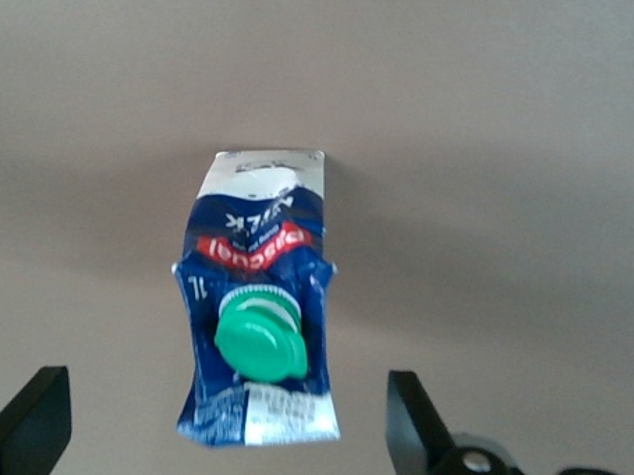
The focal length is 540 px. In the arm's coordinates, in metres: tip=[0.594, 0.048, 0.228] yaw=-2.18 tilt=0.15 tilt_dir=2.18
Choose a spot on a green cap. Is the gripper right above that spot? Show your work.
Green cap: pixel (258, 339)
Going straight down, the gripper lands at: (242, 333)
Error right in the picture ≈ 0.006 m
Error up in the picture ≈ -0.002 m
Picture right, in the arm's axes = (cos(yaw), sin(yaw)) = (cos(-2.18), sin(-2.18)) = (-0.572, -0.820)
Picture up, in the arm's axes = (-sin(yaw), cos(yaw)) = (0.820, -0.572)
Move = error right × picture right + error up × picture up = 0.006 × (-0.572, -0.820) + (-0.002) × (0.820, -0.572) = (-0.005, -0.004) m
Target = tip + move = (0.594, 0.048) + (-0.005, -0.004) = (0.589, 0.044) m
Distance to move = √((-0.005)² + (-0.004)²) = 0.006 m
Lined up (within 0.02 m)? 0.006 < 0.02, so yes
